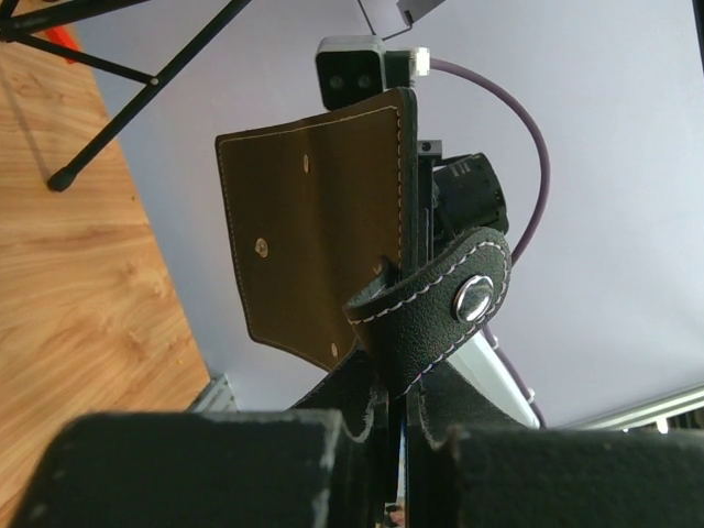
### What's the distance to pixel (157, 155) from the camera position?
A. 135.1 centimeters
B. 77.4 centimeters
B. 77.4 centimeters

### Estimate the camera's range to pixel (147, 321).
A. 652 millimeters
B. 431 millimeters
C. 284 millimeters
A. 652 millimeters

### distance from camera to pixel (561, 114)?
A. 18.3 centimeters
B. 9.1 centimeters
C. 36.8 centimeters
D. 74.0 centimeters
D. 74.0 centimeters

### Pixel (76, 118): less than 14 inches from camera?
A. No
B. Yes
A. No

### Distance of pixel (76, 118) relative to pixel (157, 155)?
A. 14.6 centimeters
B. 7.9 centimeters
A. 14.6 centimeters

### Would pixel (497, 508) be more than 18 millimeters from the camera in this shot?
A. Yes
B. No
A. Yes

